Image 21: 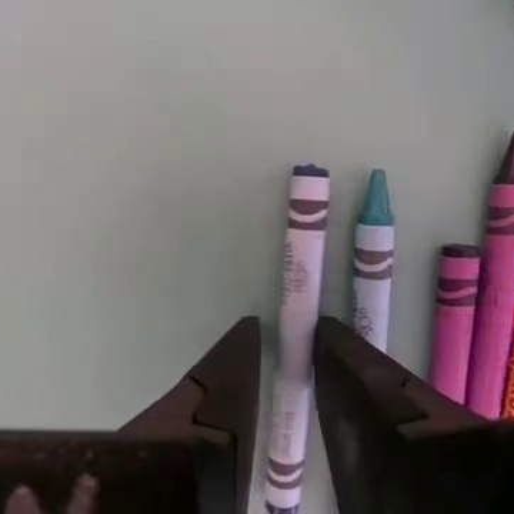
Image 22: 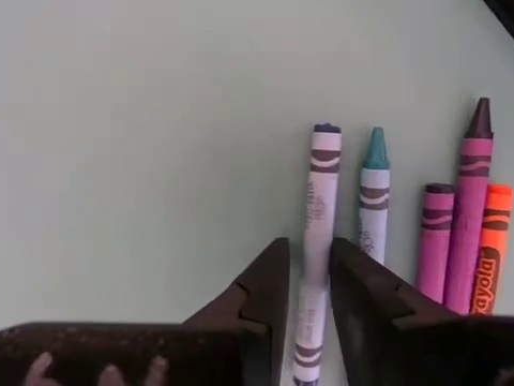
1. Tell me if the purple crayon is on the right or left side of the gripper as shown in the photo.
right
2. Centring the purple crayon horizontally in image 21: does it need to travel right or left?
left
